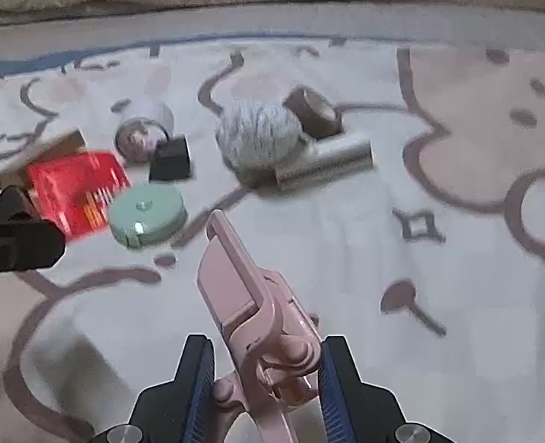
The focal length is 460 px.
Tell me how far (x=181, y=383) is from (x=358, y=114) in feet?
0.952

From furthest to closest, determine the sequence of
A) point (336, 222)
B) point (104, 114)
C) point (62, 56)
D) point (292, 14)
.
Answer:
point (292, 14)
point (62, 56)
point (104, 114)
point (336, 222)

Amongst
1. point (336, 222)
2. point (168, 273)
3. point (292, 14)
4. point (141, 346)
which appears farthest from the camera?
point (292, 14)

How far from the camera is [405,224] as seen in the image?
0.254m

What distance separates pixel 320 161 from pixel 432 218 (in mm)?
80

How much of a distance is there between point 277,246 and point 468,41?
433 mm

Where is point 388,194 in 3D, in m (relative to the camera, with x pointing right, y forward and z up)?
(0.071, 0.275, 0.017)

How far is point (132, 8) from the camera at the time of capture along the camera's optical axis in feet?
2.517

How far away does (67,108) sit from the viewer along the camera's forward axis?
429 mm

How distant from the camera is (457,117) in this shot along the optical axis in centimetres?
33.5

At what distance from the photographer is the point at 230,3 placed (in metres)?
0.730

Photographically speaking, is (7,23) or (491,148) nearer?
(491,148)

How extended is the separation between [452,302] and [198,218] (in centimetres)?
15.7

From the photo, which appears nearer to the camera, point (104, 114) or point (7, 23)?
point (104, 114)

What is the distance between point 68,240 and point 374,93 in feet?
0.874

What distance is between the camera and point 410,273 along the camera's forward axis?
0.745 feet

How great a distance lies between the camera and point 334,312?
0.215 metres

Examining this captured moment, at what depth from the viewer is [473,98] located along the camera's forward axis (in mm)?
351

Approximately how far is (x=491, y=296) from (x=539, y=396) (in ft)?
0.192

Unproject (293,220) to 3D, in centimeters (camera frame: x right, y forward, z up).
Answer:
(1.2, 27.0, 0.1)

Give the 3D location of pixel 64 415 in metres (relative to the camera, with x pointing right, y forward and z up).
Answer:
(-0.093, 0.176, -0.086)

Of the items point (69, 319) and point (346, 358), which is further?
point (69, 319)

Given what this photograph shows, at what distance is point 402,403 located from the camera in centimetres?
17.4
